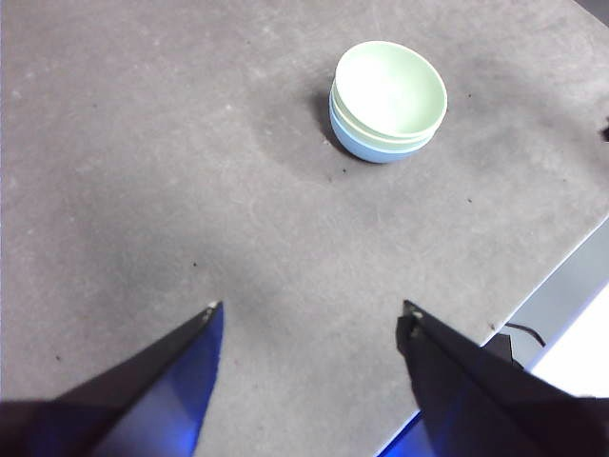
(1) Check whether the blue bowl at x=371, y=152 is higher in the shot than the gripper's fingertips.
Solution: yes
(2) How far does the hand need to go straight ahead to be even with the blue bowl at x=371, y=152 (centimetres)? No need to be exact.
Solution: 41 centimetres
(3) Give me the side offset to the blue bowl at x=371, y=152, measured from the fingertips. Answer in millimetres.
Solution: 73 millimetres right
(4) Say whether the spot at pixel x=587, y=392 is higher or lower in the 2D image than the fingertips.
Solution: lower
